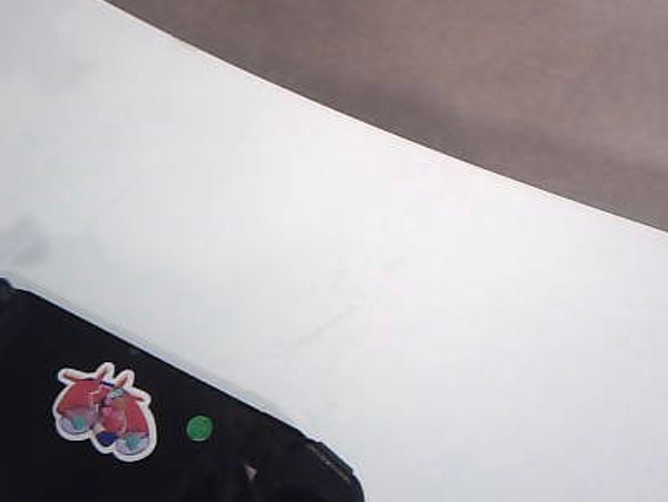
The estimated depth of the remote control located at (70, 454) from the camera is 29 centimeters.
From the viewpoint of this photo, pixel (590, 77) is 142 centimeters away.
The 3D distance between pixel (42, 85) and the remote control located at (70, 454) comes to 22 centimeters.
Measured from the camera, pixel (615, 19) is 150 centimeters away.
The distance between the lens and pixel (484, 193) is 40 centimeters.
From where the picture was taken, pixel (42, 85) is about 42 centimeters away.
